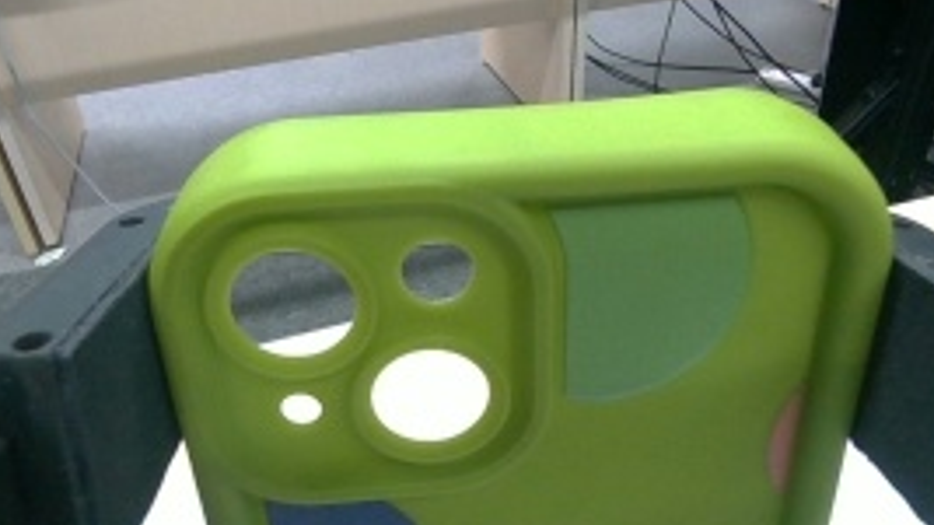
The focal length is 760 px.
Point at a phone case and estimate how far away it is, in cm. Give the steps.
Pixel: (557, 432)
Edge pixels: (162, 348), (865, 348)
Apparent span = 865 - 162 = 703 px
Actual span ≈ 7.2 cm
Depth = focal length * actual span / apparent span = 760 * 7.2 / 703 = 7.8 cm
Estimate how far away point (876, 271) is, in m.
0.074
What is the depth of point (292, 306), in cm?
143.5
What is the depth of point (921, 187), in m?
1.441
